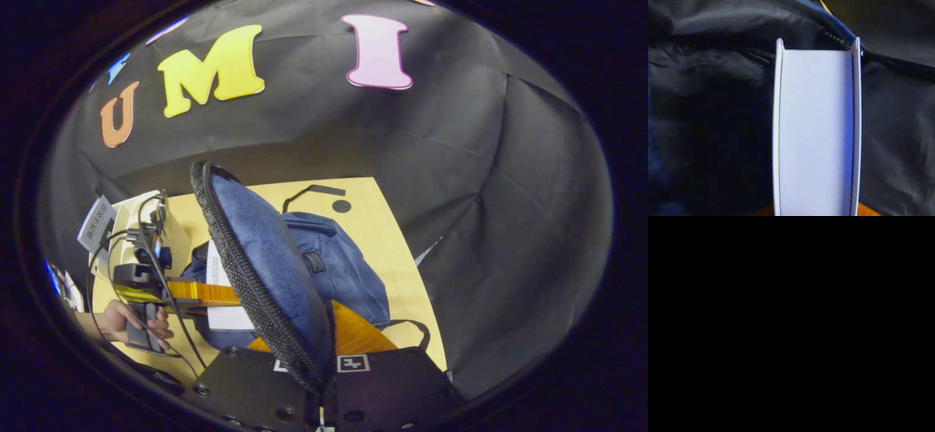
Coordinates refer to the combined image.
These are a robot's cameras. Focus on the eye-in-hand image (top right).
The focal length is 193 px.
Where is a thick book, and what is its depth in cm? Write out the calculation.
Pixel: (816, 142)
Edges: (773, 170), (858, 170)
Span in the image = 858 - 773 = 85 px
Real span ≈ 4.2 cm
Depth = focal length × real span / span in the image = 193 × 4.2 / 85 = 9.5 cm
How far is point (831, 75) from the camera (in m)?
0.093
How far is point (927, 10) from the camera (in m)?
0.326
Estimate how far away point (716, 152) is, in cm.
15.4
